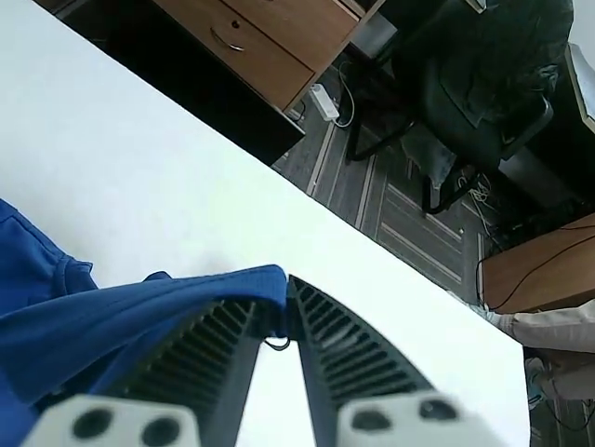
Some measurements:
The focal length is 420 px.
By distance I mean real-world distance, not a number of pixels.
dist the point at 286,318 to the point at 293,167 = 5.0 ft.
distance from camera to the point at 293,167 = 5.4 ft.
measured depth of the point at 509,205 = 8.1 ft.
the point at 202,18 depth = 3.9 ft.
the point at 286,318 depth estimate = 0.4 ft.
